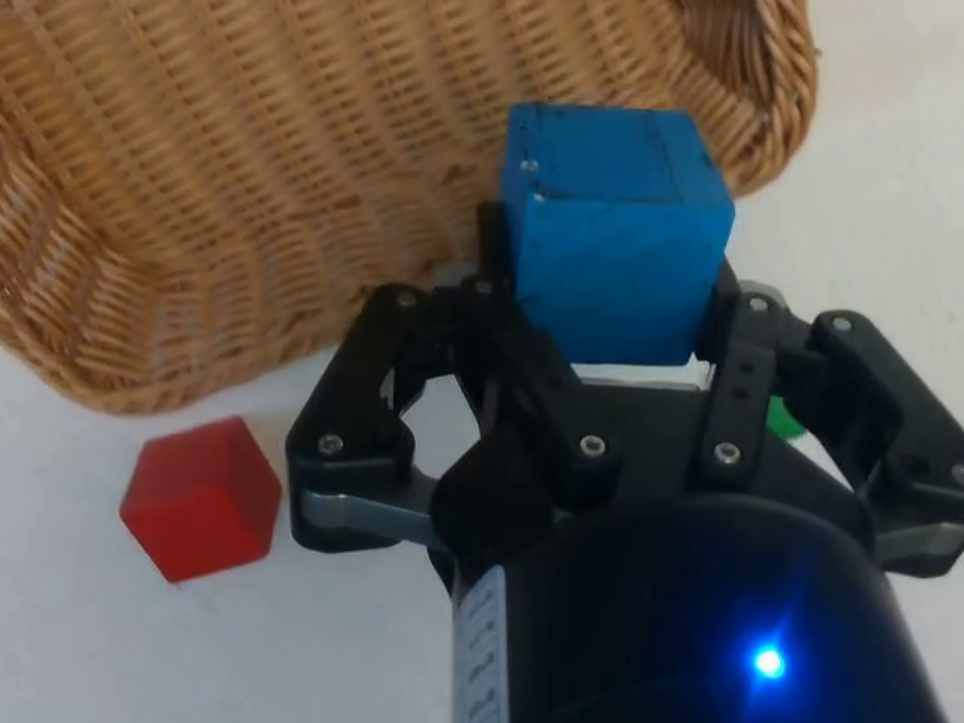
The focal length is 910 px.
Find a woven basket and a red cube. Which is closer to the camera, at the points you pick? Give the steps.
Woven basket: at (226, 166), depth ≈ 34.8 cm
Red cube: at (199, 508), depth ≈ 39.9 cm
Comparison: 34.8 < 39.9
Answer: woven basket
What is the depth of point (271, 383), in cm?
42.4
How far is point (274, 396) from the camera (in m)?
0.429
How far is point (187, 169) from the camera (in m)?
0.348
